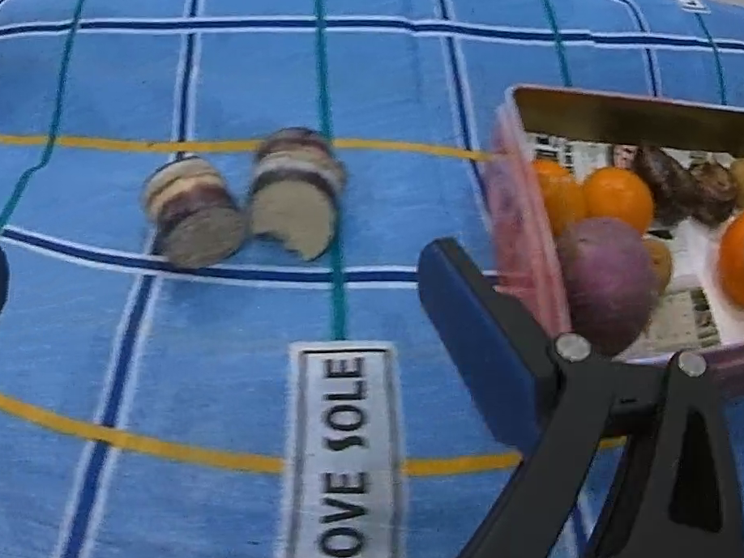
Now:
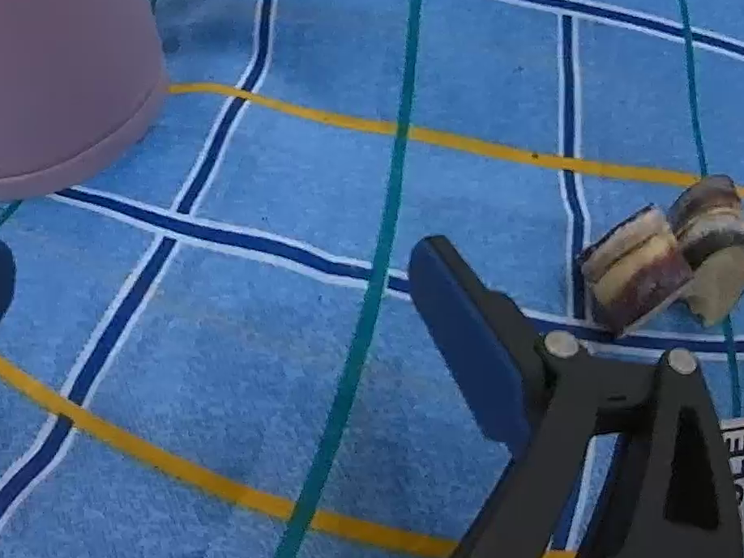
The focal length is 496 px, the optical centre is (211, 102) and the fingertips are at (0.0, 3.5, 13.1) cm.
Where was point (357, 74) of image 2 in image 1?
[28, 105]
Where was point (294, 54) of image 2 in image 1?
out of view
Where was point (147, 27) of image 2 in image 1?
out of view
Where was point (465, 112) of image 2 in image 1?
[97, 120]
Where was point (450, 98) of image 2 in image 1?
[86, 111]
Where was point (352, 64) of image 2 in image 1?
[25, 98]
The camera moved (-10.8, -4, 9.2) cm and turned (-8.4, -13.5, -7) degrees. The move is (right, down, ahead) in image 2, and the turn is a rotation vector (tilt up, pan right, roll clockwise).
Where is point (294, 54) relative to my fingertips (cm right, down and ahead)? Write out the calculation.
Same point in image 1: out of view, so can't triangulate
Estimated depth ≈ 24.2 cm
Right of the camera = (x − centre x) × depth ÷ focal length = (294 − 211) × 24.2 ÷ 496 = 4.0 cm
Down from the camera = (y − centre y) × depth ÷ focal length = (54 − 102) × 24.2 ÷ 496 = -2.3 cm
Offset = (right, down, depth) − fingertips = (4.0, -2.3, 24.2) − (0.0, 3.5, 13.1) = (4.0, -5.8, 11.1) cm
If I closed now, would that point be between the fingertips? no
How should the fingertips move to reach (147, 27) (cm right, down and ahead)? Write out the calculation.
Same point in image 1: out of view, so can't triangulate
Estimated depth ≈ 23.4 cm
Right of the camera = (x − centre x) × depth ÷ focal length = (147 − 211) × 23.4 ÷ 496 = -3.0 cm
Down from the camera = (y − centre y) × depth ÷ focal length = (27 − 102) × 23.4 ÷ 496 = -3.5 cm
Offset = (right, down, depth) − fingertips = (-3.0, -3.5, 23.4) − (0.0, 3.5, 13.1) = (-3.0, -7.0, 10.3) cm
If I closed now, would that point be between the fingertips? no
